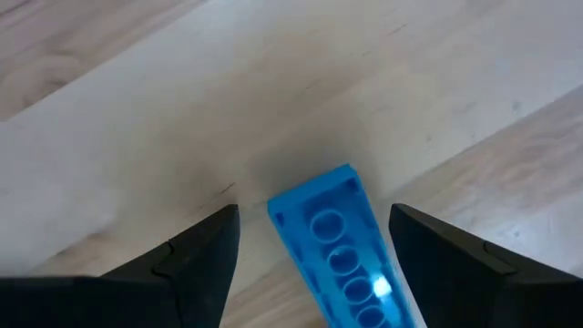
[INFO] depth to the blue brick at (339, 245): 11 cm.
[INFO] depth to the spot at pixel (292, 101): 10 cm.
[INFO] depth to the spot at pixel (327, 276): 11 cm.
